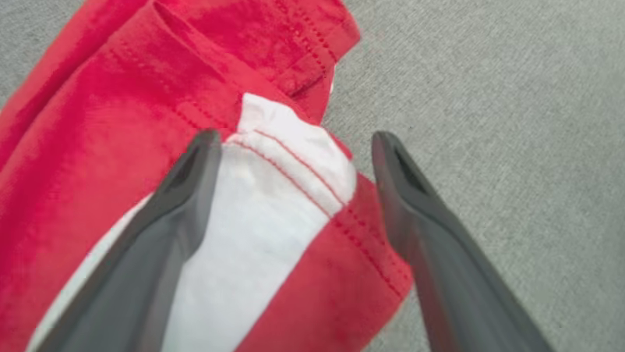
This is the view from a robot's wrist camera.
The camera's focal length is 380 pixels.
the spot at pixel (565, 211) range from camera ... 7.1 inches
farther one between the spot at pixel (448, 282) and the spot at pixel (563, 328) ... the spot at pixel (563, 328)
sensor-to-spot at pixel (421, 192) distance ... 3.3 inches
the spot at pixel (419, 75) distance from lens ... 6.8 inches
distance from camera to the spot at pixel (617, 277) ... 7.2 inches
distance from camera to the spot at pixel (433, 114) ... 6.6 inches
